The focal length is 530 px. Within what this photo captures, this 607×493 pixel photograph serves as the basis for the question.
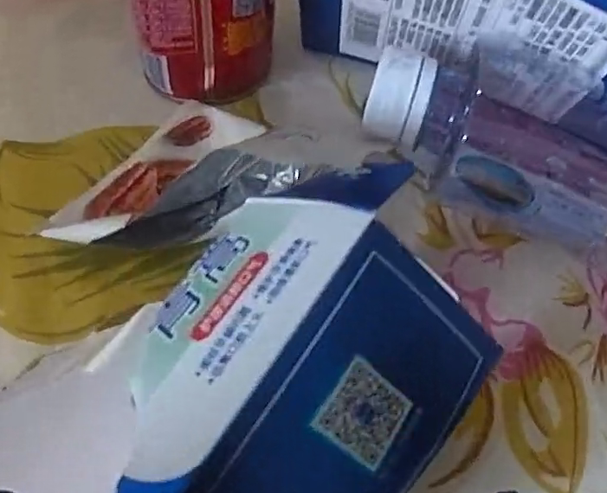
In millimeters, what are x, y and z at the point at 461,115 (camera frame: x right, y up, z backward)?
(47, 40, -151)

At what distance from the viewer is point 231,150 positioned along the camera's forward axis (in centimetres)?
16.4

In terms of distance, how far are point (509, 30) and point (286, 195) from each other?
10.0cm

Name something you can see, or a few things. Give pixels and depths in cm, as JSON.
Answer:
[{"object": "torn blue carton", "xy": [302, 426], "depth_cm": 8.3}]

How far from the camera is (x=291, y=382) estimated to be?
0.08 m

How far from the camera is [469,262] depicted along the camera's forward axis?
17.5 cm

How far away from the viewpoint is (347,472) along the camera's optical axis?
0.08m

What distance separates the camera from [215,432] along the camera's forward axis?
3.08 inches

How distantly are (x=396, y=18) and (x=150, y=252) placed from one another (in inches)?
4.52

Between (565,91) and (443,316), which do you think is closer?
(443,316)

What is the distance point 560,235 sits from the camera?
17.5cm

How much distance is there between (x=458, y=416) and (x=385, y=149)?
11.7 cm

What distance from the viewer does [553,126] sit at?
0.505 ft

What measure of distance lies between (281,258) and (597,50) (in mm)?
127

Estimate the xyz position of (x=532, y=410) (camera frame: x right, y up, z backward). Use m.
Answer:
(0.074, -0.049, -0.153)

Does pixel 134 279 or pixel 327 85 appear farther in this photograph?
pixel 327 85

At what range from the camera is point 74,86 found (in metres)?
0.20
